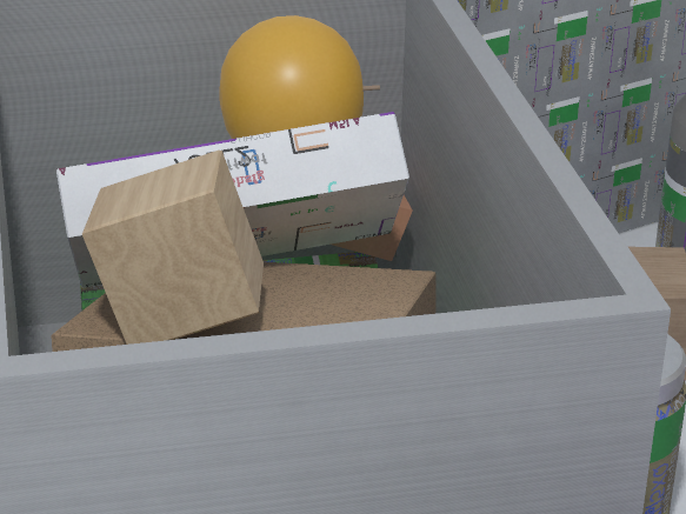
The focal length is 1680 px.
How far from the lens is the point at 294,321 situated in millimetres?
778

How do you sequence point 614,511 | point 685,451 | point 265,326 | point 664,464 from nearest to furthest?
point 614,511, point 265,326, point 664,464, point 685,451

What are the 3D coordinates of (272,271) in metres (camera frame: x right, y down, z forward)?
(-0.036, 0.007, 0.858)

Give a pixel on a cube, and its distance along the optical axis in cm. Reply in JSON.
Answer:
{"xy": [175, 251], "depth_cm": 73.6}

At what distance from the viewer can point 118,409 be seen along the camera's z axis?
2.003 ft

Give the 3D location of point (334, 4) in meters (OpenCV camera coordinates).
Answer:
(-0.005, -0.142, 0.948)

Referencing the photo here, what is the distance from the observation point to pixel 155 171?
784 mm

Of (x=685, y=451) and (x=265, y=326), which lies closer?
(x=265, y=326)

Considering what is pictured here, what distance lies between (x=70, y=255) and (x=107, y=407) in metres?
0.40

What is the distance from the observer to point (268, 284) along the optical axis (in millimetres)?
836

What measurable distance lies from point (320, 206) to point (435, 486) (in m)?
0.21

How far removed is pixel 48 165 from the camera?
3.156 feet

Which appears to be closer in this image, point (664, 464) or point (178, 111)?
point (664, 464)

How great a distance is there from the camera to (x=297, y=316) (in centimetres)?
78.4

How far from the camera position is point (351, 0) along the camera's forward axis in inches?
37.36

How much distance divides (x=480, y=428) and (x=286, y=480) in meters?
0.08

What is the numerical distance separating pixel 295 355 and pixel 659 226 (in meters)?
0.51

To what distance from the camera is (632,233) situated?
1.13m
